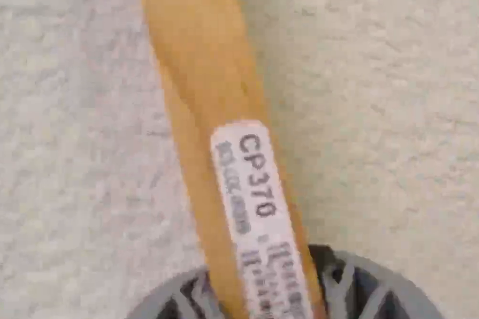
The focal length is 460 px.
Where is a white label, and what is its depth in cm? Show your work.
Position in the image: (264, 248)
Edges: (236, 268), (300, 254)
Apparent span = √((300 - 236)² + (268 - 254)²) = 66 px
Actual span ≈ 1.1 cm
Distance from the camera = focal length × actual span / apparent span = 460 × 1.1 / 66 = 7.7 cm
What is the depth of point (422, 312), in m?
0.087
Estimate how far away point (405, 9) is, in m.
0.139
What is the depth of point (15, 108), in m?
0.122
